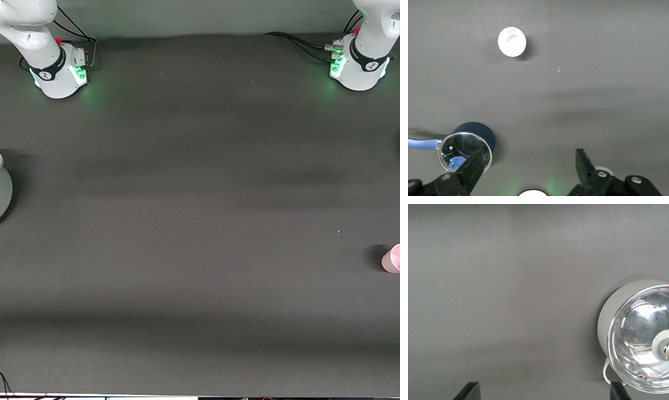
**Question:** Can you tell me which is farther away, point <519, 367> or point <650, 373>?
**Answer:** point <519, 367>

**Question:** What depth would a depth sensor at the camera report for the white pot near <613, 315>? Roughly is fine.
**Answer:** roughly 462 millimeters

**Question:** How far is point <476, 371> to point <455, 278>? Roughly is fine.
**Answer:** roughly 267 millimeters

**Question:** Next, the distance between point <663, 387> and the white pot near <613, 315>. Roughly is fine.
**Answer:** roughly 204 millimeters

**Question:** Is point <663, 387> less than 400 millimeters from the camera?
**Answer:** nope

**Question:** Under 400 millimeters from the camera, point <588, 255>?
**Answer:** nope

**Question:** How far is point <588, 255> from point <655, 323>? Roughly is fine.
**Answer:** roughly 243 millimeters

**Question:** What's nearer the camera in this picture, point <476, 371> or point <655, 323>?
**Answer:** point <655, 323>

